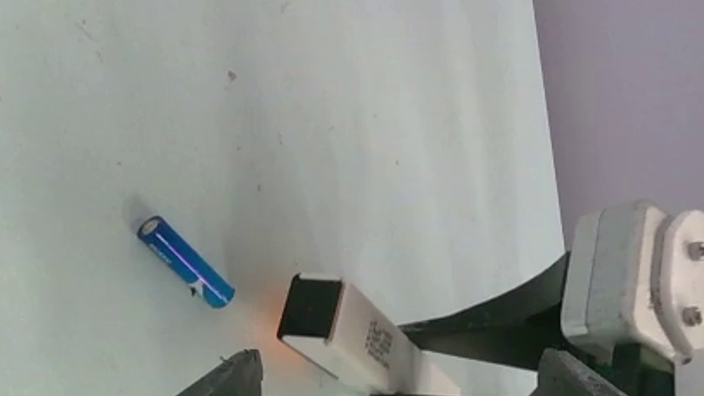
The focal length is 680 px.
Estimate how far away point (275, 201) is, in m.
0.305
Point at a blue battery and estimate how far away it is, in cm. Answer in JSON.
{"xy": [156, 236], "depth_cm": 23.3}
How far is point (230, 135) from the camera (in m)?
0.282
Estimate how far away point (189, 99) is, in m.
0.262
